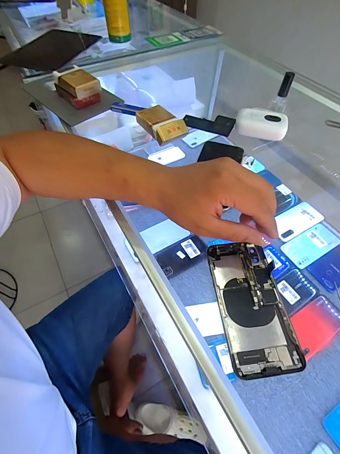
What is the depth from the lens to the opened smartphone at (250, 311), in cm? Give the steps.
Opposite edges: (239, 243), (272, 376)
Real span across the view ≈ 15.1 cm
Apparent span = √((272 - 239)² + (376 - 243)²) = 137 px
Focal length ≈ 230 px
Depth = focal length × real span / apparent span = 230 × 15.1 / 137 = 25.4 cm
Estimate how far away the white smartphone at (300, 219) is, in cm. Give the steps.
Opposite edges: (279, 237), (320, 213)
Real span across the view ≈ 13.2 cm
Apparent span = √((320 - 279)² + (237 - 213)²) = 48 px
Depth = focal length × real span / apparent span = 230 × 13.2 / 48 = 63.2 cm
